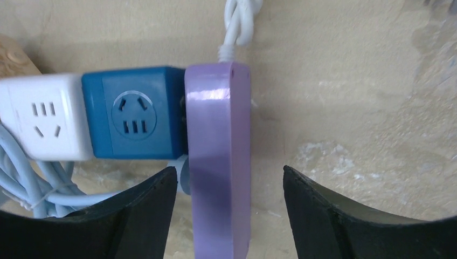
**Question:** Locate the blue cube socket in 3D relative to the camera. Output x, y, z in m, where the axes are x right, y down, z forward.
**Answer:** -0.061, -0.022, 0.144

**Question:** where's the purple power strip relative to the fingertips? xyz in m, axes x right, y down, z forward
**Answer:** -0.007, -0.056, -0.008

